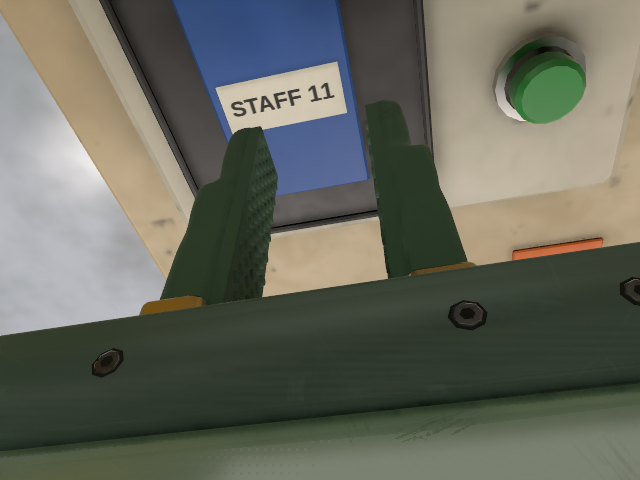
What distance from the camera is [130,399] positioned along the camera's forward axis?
6.1 cm

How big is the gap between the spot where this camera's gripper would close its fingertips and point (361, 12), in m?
0.05

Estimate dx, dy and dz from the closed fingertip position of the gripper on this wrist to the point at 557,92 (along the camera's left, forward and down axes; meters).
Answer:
(-0.083, 0.013, -0.020)

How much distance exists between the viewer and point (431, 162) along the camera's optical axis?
4.31 inches

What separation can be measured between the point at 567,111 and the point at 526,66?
0.02 m

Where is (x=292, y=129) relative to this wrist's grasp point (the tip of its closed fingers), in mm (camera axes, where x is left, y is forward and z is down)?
(11, 35, -12)

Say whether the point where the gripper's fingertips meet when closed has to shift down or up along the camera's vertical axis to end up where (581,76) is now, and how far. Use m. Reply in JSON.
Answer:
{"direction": "up", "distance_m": 0.024}

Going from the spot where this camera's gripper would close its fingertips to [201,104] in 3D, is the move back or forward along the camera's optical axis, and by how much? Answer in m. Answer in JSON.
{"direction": "forward", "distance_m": 0.032}

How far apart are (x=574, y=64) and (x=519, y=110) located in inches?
0.85

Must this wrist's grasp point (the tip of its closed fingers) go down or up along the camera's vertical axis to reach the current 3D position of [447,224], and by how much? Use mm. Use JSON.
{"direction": "down", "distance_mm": 28}

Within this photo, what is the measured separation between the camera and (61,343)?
2.83 inches

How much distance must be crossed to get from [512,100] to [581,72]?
0.02 meters

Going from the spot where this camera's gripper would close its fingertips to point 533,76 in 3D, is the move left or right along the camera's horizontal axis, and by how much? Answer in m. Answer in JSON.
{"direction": "right", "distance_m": 0.073}

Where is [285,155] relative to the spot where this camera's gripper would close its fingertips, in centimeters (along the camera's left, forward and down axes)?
(1.4, 4.2, -0.4)

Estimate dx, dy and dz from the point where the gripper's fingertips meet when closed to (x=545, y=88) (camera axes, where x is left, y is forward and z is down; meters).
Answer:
(-0.078, 0.012, -0.021)

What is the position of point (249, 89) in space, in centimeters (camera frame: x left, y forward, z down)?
(2.6, 17.3, -5.6)

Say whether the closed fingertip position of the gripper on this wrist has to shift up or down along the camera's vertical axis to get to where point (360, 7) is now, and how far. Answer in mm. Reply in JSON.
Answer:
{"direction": "up", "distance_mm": 47}

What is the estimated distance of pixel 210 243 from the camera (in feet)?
0.34

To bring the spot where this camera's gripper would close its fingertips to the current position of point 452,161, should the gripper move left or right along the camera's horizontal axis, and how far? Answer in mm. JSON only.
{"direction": "right", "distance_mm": 57}

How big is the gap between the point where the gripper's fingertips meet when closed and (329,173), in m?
0.05
